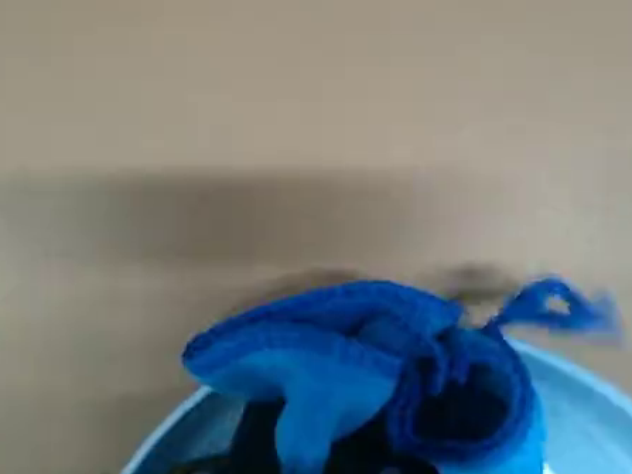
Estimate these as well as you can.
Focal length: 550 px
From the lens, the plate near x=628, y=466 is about 6.4 in away.
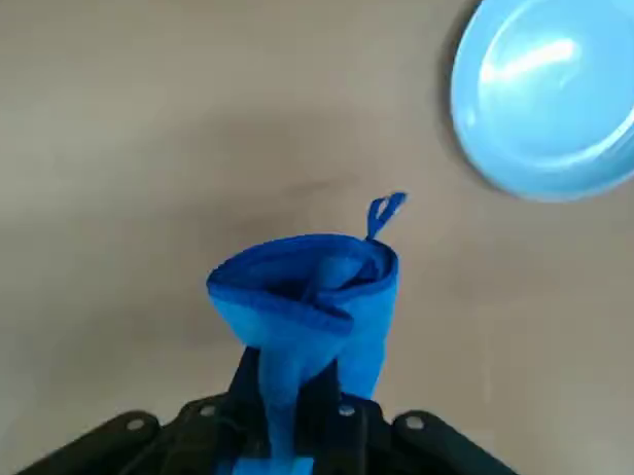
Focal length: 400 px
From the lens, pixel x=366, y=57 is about 13.6 in away.
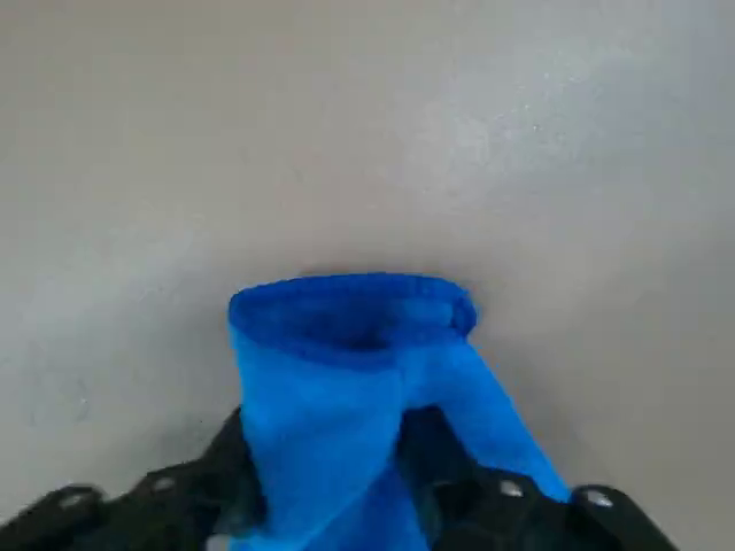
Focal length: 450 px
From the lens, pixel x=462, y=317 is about 6.0 in away.
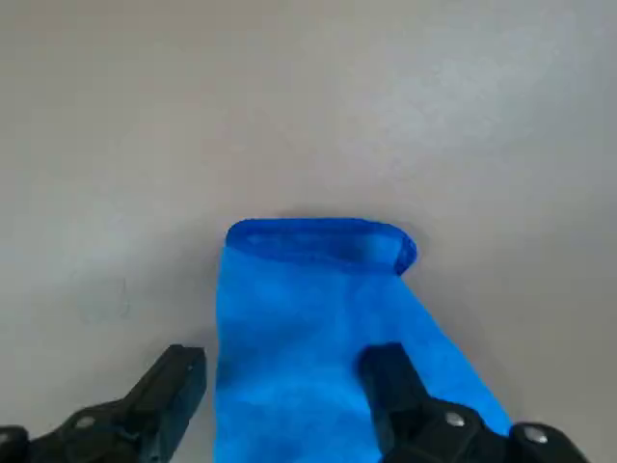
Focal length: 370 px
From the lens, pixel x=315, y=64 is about 7.0 in away.
